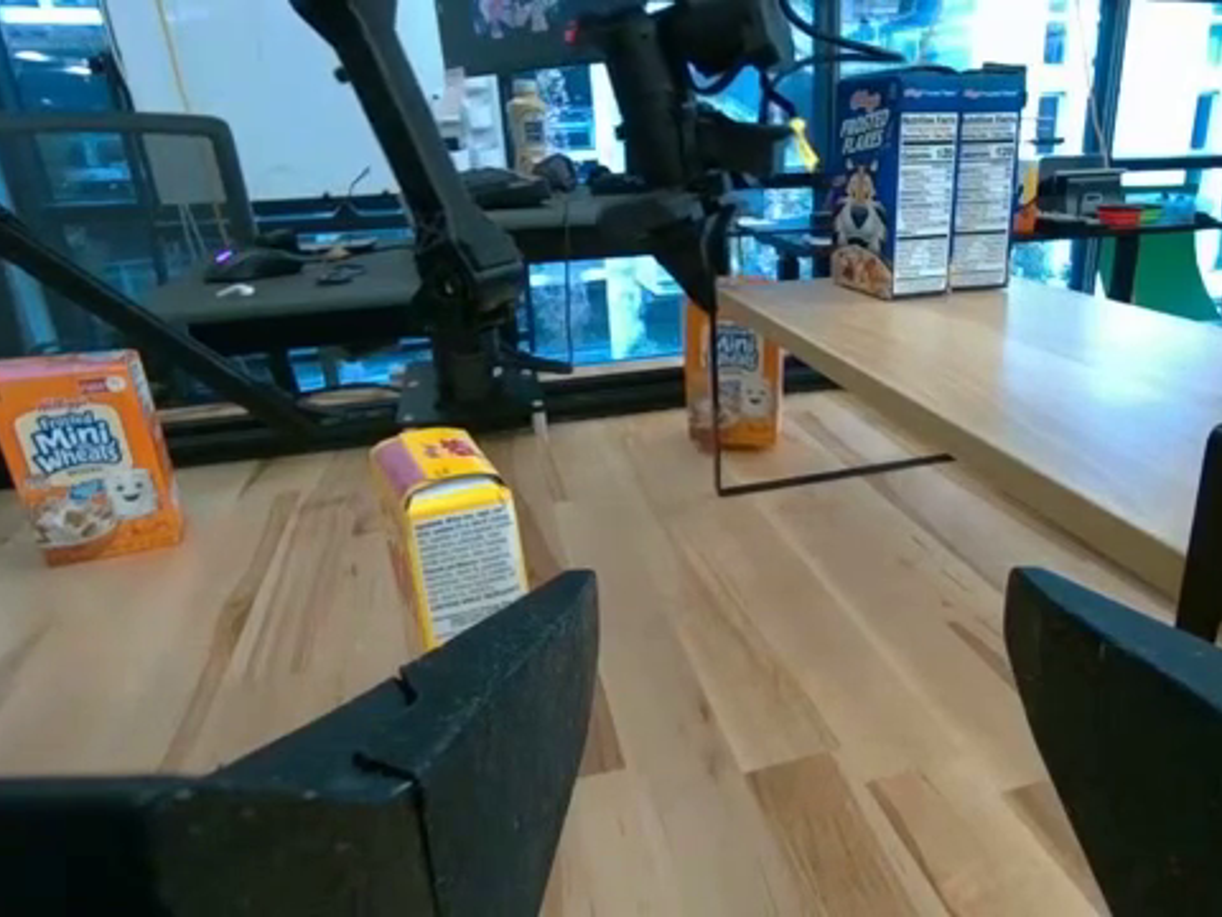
To tow the orange box at (70, 408) further from the centre of the photo, which side of it should the rope be tied to, right or left? left
Would the centre of the photo get closer to the blue cereal box at (897, 103) if the blue cereal box at (897, 103) were nudged slightly rightward? no
